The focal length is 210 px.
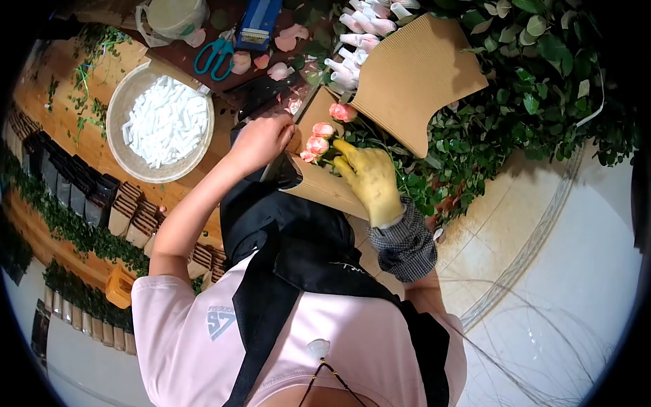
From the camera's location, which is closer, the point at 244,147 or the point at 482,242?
the point at 244,147

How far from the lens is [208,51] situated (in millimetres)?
289

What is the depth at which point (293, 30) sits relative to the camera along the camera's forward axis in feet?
1.05

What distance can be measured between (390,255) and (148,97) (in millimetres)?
1160

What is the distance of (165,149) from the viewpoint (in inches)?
31.85

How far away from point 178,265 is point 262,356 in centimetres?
24.8

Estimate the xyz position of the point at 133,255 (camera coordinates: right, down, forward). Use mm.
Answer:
(-1424, 399, 1071)

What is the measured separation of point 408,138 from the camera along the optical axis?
0.36 meters

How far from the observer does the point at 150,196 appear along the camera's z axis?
1110mm

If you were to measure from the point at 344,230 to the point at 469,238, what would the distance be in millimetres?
863

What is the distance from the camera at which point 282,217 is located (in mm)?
387

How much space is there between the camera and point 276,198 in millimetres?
416

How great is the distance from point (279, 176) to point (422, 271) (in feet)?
1.25

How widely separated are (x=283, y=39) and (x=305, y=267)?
41.3 centimetres

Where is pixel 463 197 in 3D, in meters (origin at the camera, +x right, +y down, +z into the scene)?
(0.669, -0.025, 0.881)

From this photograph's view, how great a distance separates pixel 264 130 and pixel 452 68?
14.23 inches

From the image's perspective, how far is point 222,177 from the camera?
0.30 meters

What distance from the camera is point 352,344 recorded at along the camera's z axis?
7.29 inches

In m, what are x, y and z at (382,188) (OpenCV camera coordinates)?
(0.091, -0.024, 0.336)
